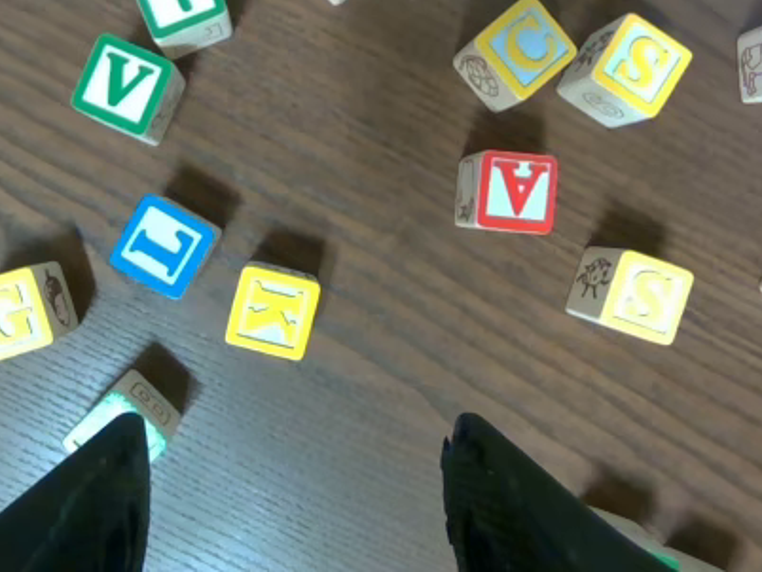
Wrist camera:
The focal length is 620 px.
which way should the blue block seen at (167, 239) move sideways to be horizontally centered in the image? one word please. Answer: right
Is the blue block seen at (167, 239) over 5 centimetres wide? Answer: no
Do you think the yellow block seen at (277, 296) is too wide for the gripper fingers if they open to 2 centimetres? Answer: yes
In camera-relative terms, what left/right, up/down and forward/back movement carries the yellow block seen at (277, 296) to the position of the blue block seen at (167, 239)? Answer: left: 4.0 centimetres, up: 2.1 centimetres, back: 0.1 centimetres
